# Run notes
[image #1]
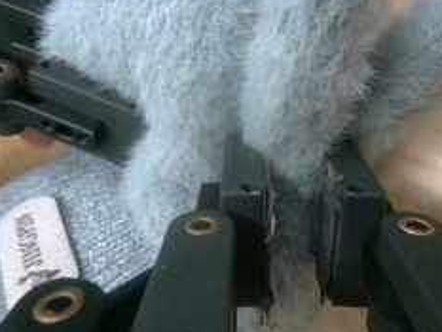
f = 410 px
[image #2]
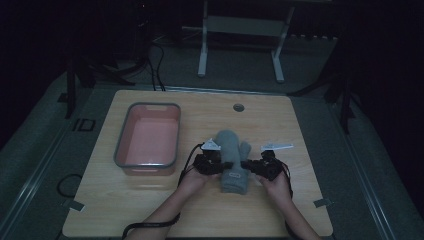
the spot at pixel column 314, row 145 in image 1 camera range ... 86 millimetres
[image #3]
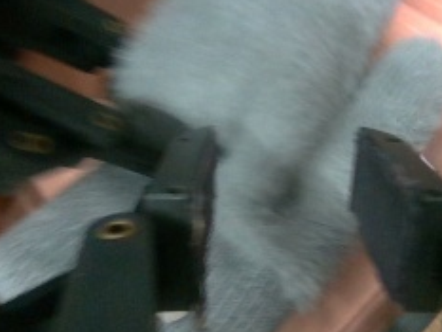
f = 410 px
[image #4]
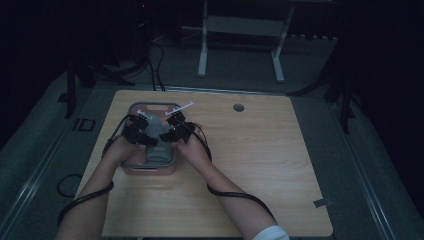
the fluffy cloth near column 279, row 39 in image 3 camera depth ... 143 millimetres
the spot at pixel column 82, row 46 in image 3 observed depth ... 136 millimetres
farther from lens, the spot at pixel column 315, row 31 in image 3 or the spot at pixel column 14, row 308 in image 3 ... The spot at pixel column 315, row 31 in image 3
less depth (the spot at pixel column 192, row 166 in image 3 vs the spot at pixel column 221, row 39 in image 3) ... The spot at pixel column 192, row 166 in image 3
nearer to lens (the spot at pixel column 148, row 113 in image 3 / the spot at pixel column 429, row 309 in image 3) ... The spot at pixel column 429, row 309 in image 3
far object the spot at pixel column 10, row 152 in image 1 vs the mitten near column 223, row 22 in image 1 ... The spot at pixel column 10, row 152 in image 1
